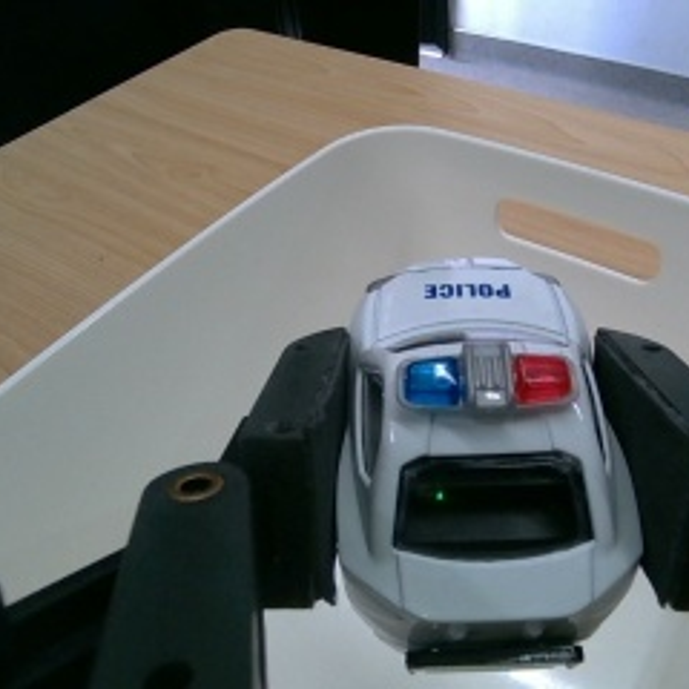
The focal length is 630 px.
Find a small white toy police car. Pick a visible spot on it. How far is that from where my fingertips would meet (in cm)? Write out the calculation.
Where the fingertips would meet: pixel (467, 380), depth ~ 11.2 cm
Small white toy police car: pixel (492, 541), depth ~ 7.9 cm
Forward = object depth - fingertip depth = 7.9 - 11.2 = -3.3 cm
Right of the fingertips ~ 0.1 cm
Down from the fingertips ~ 1.9 cm
Total distance = sqrt(forward**2 + right**2 + down**2) = sqrt((-3.3)**2 + 0.1**2 + 1.9**2) = 3.8 cm
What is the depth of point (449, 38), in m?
1.848
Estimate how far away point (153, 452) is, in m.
0.229
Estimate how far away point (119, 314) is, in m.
0.201
